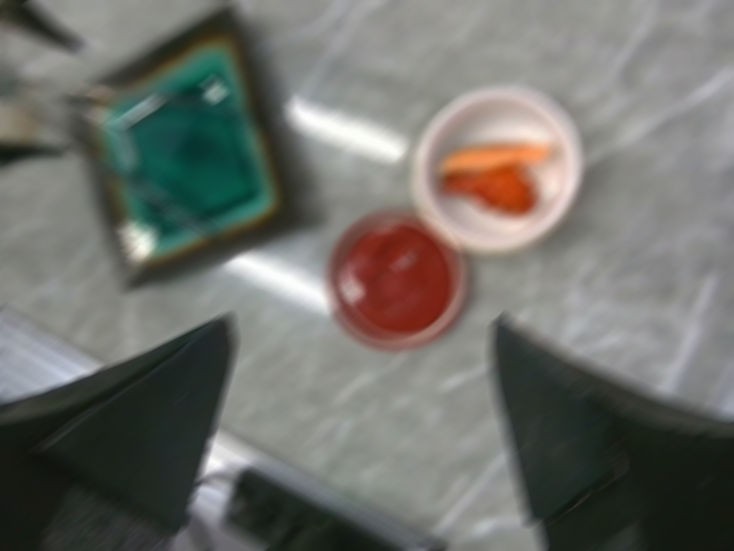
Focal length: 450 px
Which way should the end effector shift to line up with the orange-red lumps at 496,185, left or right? Right
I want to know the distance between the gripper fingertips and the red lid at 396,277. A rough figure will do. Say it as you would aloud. Twenty-four centimetres
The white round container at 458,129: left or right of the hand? Right
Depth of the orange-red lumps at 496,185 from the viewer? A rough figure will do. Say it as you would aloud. Thirty-three centimetres
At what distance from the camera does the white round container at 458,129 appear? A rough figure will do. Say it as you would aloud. Thirty-four centimetres
